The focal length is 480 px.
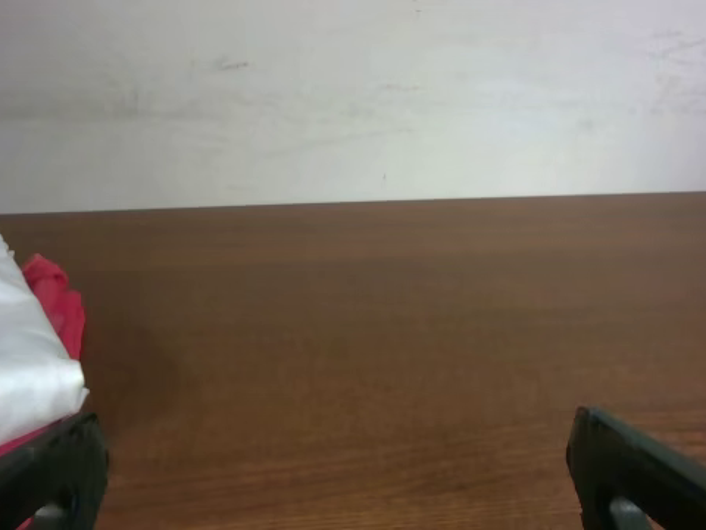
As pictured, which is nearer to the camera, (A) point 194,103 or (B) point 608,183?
(A) point 194,103

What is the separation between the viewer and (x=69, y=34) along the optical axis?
50.0cm

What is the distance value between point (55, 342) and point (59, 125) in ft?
1.25

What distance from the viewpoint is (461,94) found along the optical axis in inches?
23.18

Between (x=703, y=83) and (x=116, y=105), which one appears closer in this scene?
(x=116, y=105)

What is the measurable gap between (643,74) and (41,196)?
0.77 metres

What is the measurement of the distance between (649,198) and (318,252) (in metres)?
0.48

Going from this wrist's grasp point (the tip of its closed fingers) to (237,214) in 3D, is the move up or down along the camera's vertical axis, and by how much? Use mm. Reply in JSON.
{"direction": "up", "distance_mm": 97}

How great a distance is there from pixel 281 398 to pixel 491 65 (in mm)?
467

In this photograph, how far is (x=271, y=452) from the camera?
0.955ft

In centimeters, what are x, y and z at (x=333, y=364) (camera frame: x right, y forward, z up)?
(-1.5, 36.1, -7.5)

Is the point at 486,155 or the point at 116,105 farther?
the point at 486,155

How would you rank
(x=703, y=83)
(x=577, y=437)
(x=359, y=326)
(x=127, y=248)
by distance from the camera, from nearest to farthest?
(x=577, y=437) → (x=359, y=326) → (x=127, y=248) → (x=703, y=83)

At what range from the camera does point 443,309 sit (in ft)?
1.40

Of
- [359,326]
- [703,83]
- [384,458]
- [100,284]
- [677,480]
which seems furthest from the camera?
[703,83]

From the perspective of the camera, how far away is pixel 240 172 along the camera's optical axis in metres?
0.60

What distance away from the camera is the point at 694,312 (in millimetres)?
433

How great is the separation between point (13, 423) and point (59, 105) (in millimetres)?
428

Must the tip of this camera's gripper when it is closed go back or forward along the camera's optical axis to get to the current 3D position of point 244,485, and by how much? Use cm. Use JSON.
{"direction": "forward", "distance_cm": 17.7}

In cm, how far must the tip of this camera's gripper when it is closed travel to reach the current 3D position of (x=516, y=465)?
23.5

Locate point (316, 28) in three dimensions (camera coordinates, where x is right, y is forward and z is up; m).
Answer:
(-0.041, 0.532, 0.264)

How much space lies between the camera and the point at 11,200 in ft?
1.89

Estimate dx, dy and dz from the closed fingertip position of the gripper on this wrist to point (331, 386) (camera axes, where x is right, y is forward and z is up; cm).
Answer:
(-1.2, 24.6, -5.3)

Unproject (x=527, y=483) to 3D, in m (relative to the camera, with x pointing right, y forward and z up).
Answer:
(0.101, 0.277, -0.127)

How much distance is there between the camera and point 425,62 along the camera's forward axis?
0.56 metres

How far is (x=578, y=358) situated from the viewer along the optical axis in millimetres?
374

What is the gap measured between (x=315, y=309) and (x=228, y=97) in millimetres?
292
